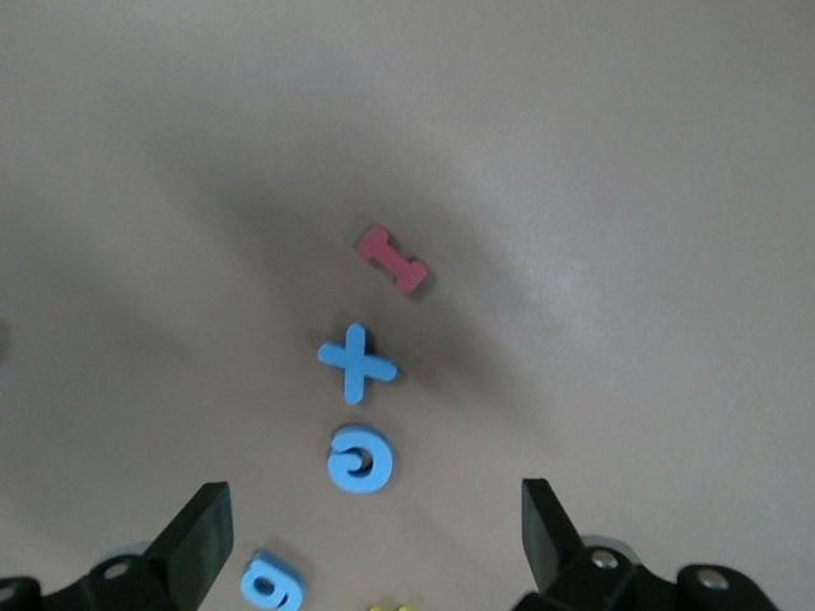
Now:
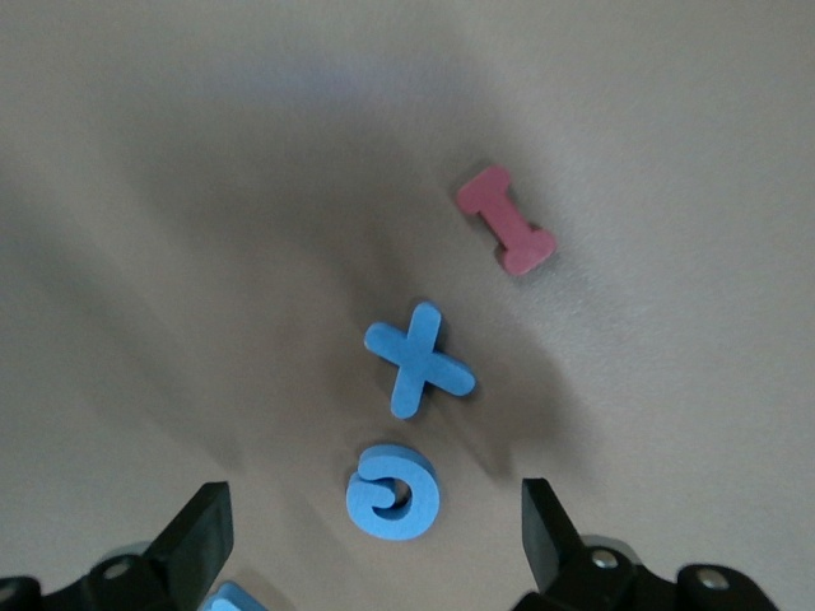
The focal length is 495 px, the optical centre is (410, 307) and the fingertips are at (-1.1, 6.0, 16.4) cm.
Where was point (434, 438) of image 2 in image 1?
[380, 413]
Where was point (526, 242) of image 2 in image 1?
[408, 271]
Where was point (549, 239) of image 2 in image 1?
[423, 266]
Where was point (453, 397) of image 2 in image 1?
[385, 383]
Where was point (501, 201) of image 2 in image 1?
[386, 248]
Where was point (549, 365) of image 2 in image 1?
[447, 348]
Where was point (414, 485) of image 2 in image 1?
[372, 450]
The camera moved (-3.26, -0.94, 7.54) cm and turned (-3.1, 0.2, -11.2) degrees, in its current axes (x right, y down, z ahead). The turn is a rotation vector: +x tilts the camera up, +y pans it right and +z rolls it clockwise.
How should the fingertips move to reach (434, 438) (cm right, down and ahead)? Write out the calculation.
In image 1: (380, 413)
Lens distortion: small
With the camera's turn undone = (380, 413) rotated by (3.1, -0.2, 11.2) degrees = (361, 378)
Parallax in x = 361 - 434 = -73 px
Pixels from centre = 361 - 410 = -49 px
Depth = (focal length * move right - pixels from centre * move ahead) / parallax = (495 * (-3.26) - (-49) * 7.54) / (-73) = (-1613.7 - (-369.46)) / (-73) = -1244.24 / (-73) = 17.0 cm
Right of the camera = (x - centre x) * depth / focal length = (434 - 410) * 17.0 / 495 = 0.8 cm
Down from the camera = (y - centre y) * depth / focal length = (438 - 307) * 17.0 / 495 = 4.5 cm
From the fingertips = (right, down, depth) - fingertips = (0.8, 4.5, 17.0) - (-1.1, 6.0, 16.4) = (1.9, -1.5, 0.6) cm
If I closed now, would that point be between the fingertips? maybe
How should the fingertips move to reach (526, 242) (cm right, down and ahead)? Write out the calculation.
In image 1: (408, 271)
Lens distortion: small
With the camera's turn undone = (408, 271) rotated by (3.1, -0.2, 11.2) degrees = (416, 244)
Parallax in x = 416 - 526 = -110 px
Pixels from centre = 416 - 410 = 6 px
Depth = (focal length * move right - pixels from centre * move ahead) / parallax = (495 * (-3.26) - 6 * 7.54) / (-110) = (-1613.7 - 45.24) / (-110) = -1658.94 / (-110) = 15.1 cm
Right of the camera = (x - centre x) * depth / focal length = (526 - 410) * 15.1 / 495 = 3.5 cm
Down from the camera = (y - centre y) * depth / focal length = (242 - 307) * 15.1 / 495 = -2.0 cm
From the fingertips = (right, down, depth) - fingertips = (3.5, -2.0, 15.1) - (-1.1, 6.0, 16.4) = (4.6, -8.0, -1.3) cm
If I closed now, would that point be between the fingertips? no
